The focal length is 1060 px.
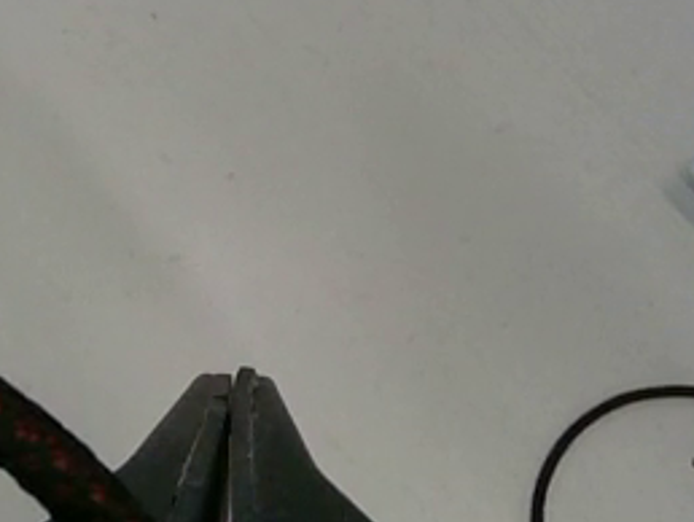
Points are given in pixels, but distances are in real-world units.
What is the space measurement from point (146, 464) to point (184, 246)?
348 mm

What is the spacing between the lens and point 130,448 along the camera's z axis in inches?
16.33

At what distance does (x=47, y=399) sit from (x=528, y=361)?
0.195m

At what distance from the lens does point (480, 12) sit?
48.6 centimetres

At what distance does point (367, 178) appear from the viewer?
1.497 ft

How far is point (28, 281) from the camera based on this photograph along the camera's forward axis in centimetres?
44.5

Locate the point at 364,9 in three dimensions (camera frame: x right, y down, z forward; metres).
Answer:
(0.007, -0.116, 0.490)

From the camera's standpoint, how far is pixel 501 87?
0.470 metres

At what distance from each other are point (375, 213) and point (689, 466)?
6.26 inches

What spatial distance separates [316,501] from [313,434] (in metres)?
0.322

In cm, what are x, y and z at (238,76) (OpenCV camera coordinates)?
(-5.0, -8.4, 47.9)

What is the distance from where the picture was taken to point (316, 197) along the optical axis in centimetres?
45.4

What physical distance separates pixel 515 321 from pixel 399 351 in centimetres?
4.8

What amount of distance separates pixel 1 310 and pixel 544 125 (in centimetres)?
24.6

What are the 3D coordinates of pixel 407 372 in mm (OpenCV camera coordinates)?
(23, 45, 422)

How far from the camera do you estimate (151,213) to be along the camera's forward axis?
0.454m

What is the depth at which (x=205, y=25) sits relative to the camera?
19.33 inches

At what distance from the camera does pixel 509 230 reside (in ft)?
1.455
